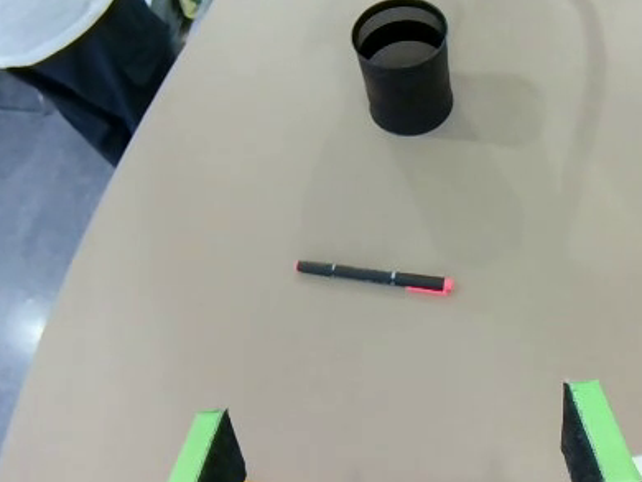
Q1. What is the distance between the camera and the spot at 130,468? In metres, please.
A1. That's 0.485 m.

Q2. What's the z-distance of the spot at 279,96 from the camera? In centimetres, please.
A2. The spot at 279,96 sits about 60.9 cm away.

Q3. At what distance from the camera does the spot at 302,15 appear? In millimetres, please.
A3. Close to 652 mm.

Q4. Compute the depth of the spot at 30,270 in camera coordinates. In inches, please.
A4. Somewhere near 71.5 in.

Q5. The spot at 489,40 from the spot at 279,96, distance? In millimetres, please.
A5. The distance is about 226 mm.

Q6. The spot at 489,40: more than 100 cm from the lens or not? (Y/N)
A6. N

